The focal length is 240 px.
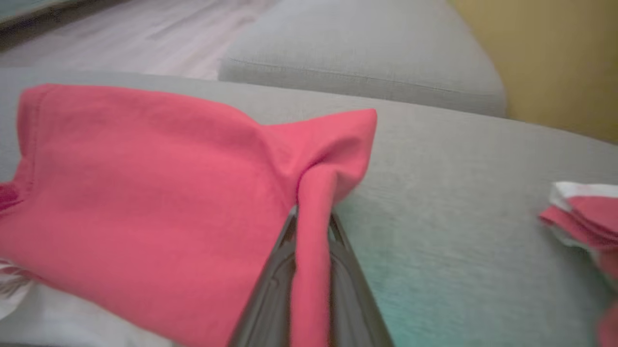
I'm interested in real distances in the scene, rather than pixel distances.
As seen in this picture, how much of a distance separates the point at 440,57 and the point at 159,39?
1.60m

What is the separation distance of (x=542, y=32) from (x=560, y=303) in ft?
1.72

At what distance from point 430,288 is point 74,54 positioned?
192.6cm

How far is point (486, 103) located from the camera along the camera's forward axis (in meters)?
0.39

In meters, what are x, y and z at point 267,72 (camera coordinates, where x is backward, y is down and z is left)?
(-0.422, -0.215, 0.074)

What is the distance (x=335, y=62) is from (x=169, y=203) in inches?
15.15

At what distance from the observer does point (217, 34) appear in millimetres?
1422

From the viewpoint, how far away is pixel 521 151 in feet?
0.73

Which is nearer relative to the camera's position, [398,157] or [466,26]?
[398,157]

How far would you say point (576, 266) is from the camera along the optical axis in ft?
0.46

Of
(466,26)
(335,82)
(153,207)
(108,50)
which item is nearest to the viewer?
(153,207)

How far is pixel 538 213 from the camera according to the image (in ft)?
0.55

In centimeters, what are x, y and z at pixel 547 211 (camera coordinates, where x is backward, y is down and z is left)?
(-15.0, 1.2, -15.6)

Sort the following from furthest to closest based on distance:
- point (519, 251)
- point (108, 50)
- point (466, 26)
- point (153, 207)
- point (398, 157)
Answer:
point (108, 50) > point (466, 26) > point (398, 157) > point (519, 251) > point (153, 207)

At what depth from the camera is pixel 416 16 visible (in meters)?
0.55

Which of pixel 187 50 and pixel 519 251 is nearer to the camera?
pixel 519 251

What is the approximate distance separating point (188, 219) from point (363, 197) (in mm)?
109

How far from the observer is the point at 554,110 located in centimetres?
37.3

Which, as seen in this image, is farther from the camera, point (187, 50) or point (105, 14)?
point (105, 14)

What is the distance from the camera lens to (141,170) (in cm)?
13.3

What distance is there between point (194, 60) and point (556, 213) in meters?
1.45

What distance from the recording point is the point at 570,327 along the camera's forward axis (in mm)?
118

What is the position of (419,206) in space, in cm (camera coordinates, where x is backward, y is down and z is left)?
(-16.3, 0.9, -7.5)
